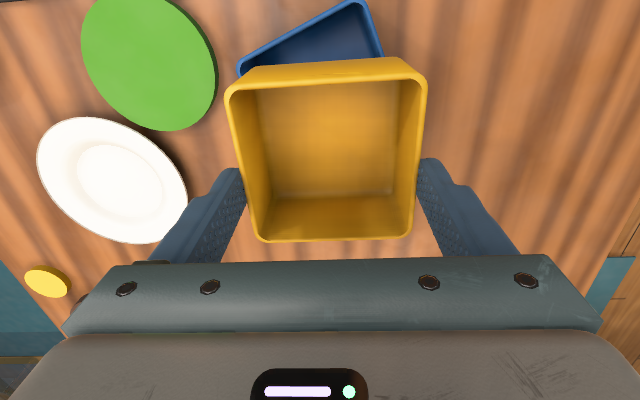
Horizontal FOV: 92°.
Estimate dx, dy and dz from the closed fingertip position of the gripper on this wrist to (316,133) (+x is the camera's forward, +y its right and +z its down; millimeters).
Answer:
(30, -7, -31)

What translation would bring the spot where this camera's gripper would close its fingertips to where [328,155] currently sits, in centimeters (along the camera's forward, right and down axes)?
(3.8, 0.1, -1.8)

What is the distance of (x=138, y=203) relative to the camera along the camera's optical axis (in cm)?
31.2

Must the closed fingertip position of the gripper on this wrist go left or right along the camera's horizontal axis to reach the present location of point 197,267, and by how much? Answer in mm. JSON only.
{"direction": "left", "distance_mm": 36}

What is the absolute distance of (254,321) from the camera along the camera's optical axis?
0.210 feet

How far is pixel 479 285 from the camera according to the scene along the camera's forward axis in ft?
0.222

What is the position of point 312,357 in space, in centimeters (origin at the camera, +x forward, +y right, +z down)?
(5.6, -0.1, 2.8)

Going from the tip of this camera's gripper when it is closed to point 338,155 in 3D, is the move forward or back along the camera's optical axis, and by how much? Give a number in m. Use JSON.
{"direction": "forward", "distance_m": 0.038}

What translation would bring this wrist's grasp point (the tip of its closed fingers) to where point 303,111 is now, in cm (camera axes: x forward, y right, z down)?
(2.3, -1.5, -4.3)

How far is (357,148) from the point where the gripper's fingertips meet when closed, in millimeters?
45

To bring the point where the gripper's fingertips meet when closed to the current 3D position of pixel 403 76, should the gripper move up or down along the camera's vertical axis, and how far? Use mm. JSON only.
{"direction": "up", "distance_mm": 41}

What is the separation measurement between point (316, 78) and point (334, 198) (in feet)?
0.317

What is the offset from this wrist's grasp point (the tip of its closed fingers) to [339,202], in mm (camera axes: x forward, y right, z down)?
(45, 8, 12)

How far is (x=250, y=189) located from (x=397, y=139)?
0.094m

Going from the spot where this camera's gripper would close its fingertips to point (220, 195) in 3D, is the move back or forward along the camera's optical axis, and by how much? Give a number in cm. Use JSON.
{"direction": "back", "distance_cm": 2.6}

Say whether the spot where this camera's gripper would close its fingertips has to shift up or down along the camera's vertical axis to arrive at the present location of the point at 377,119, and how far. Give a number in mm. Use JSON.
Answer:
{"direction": "up", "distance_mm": 38}

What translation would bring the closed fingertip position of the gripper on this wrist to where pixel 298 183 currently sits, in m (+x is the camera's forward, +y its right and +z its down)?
(0.050, -0.020, -0.001)

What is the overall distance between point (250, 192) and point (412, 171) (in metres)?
0.084

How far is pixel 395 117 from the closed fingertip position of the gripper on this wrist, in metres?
0.060

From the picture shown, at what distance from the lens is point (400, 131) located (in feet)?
0.592
